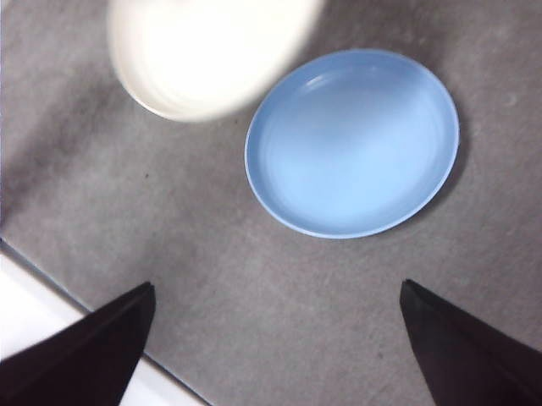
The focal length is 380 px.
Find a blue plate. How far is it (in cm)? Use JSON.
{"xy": [352, 139], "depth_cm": 38.3}
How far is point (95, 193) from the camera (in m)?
0.461
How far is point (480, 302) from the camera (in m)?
0.304
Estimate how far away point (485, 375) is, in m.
0.080
